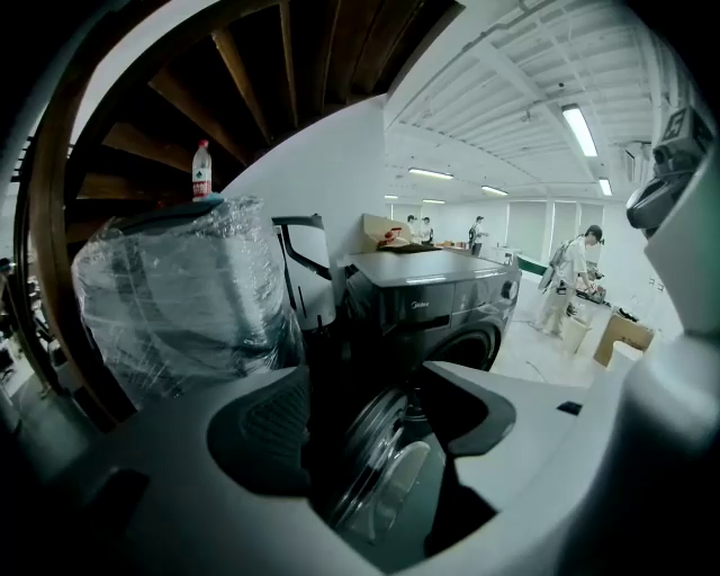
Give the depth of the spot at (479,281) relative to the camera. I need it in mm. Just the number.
425
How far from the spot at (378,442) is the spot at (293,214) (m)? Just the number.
1.691
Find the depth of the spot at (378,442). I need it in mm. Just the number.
237
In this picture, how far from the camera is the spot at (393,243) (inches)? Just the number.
46.5
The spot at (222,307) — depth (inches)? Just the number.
12.5
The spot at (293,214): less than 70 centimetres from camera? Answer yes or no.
no
